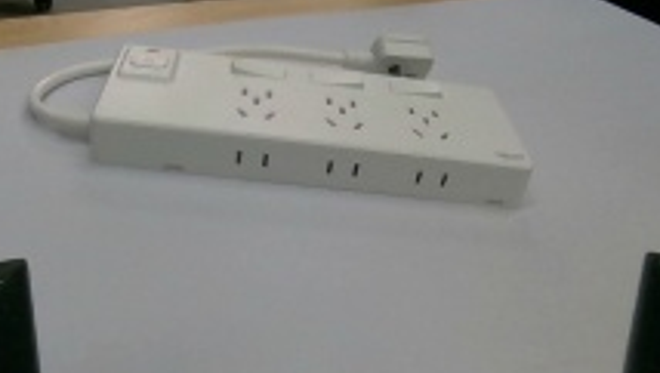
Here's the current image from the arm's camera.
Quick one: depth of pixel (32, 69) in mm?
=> 379 mm
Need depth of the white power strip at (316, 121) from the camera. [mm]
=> 335 mm
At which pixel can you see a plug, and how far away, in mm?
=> (405, 50), 411 mm
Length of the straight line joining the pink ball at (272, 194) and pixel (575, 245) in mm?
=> not in frame
